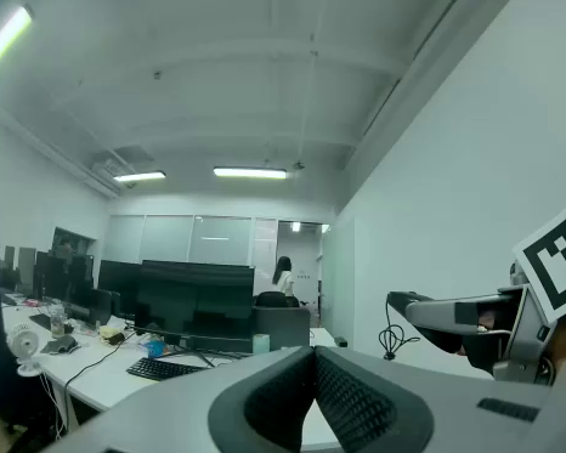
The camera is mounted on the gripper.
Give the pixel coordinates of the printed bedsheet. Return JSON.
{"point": null}
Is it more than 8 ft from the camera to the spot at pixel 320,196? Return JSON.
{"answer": true}
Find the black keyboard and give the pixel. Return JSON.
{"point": [163, 369]}
